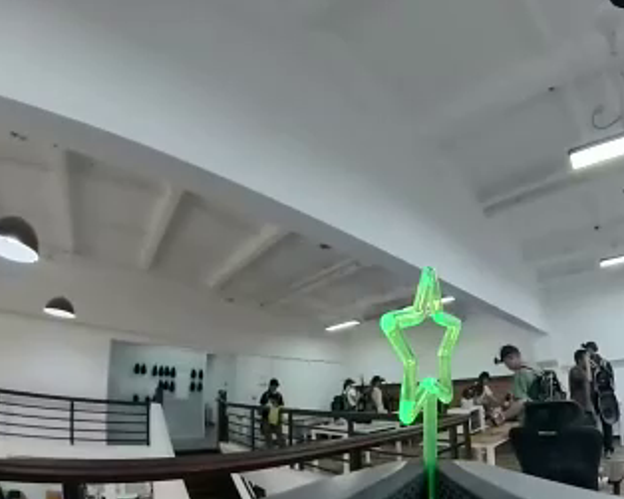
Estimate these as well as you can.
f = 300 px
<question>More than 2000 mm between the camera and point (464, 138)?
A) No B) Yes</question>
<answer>B</answer>
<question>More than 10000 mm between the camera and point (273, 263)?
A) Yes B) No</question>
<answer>B</answer>
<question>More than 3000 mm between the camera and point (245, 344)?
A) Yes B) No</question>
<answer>A</answer>
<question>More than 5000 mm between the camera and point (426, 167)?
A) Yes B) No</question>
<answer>B</answer>
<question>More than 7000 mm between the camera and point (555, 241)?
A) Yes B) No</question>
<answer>B</answer>
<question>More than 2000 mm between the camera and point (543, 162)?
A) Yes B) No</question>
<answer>A</answer>
